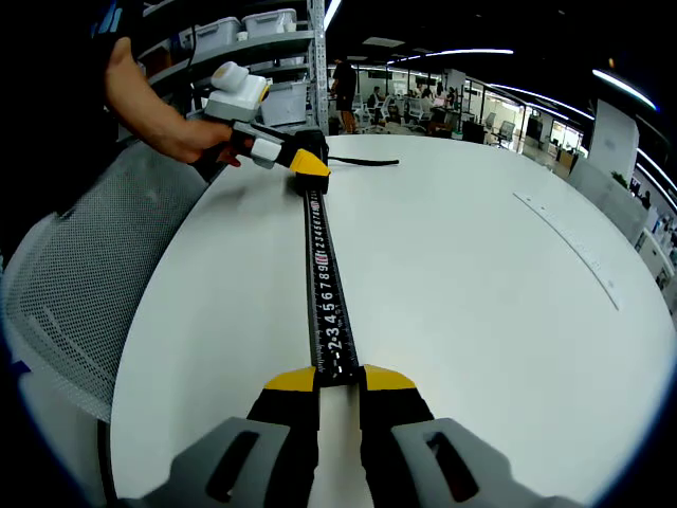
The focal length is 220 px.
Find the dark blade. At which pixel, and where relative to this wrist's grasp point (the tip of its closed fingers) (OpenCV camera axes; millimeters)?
(325, 296), offset (-16, -37, 35)

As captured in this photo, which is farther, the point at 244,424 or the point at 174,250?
the point at 174,250

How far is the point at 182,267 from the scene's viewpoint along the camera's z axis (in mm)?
199

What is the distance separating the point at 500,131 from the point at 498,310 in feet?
19.693

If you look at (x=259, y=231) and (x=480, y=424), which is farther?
(x=259, y=231)

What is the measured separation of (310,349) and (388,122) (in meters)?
5.490

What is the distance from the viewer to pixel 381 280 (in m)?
0.181

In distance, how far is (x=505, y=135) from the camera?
364.0 centimetres

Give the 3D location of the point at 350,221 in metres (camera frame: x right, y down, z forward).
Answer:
(0.009, -0.045, 0.246)

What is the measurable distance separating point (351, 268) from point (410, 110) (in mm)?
5416

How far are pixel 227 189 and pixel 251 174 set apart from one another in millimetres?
73

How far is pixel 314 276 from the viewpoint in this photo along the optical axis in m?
0.175

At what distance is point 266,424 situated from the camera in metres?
0.055

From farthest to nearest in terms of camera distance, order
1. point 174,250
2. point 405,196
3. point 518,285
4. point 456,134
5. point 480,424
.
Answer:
1. point 456,134
2. point 405,196
3. point 174,250
4. point 518,285
5. point 480,424

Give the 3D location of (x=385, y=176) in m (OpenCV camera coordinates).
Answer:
(0.072, -0.143, 0.348)

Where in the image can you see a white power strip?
(571, 241)

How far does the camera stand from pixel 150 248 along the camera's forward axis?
0.773ft

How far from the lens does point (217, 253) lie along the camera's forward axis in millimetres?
214

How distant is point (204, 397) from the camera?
0.350 ft
